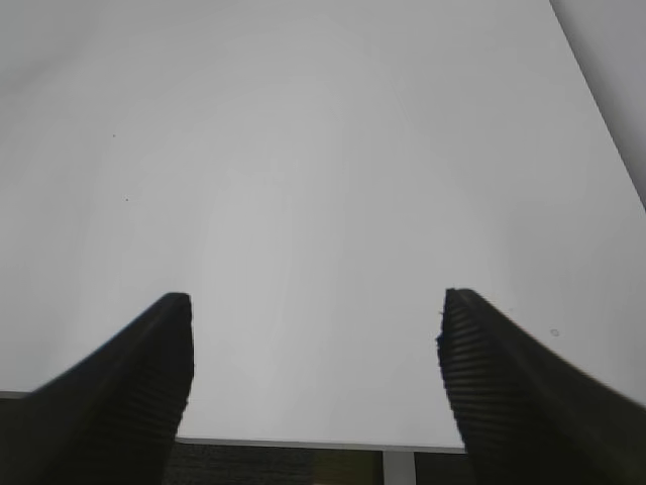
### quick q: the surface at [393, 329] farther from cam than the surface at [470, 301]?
yes

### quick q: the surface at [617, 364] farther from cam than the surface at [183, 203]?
no

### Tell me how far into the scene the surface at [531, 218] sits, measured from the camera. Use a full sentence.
The surface at [531, 218] lies at roughly 17.5 inches from the camera.

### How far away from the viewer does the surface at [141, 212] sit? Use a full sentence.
The photo places the surface at [141, 212] at a depth of 16.6 inches.

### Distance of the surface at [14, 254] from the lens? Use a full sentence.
The depth of the surface at [14, 254] is 15.4 inches.

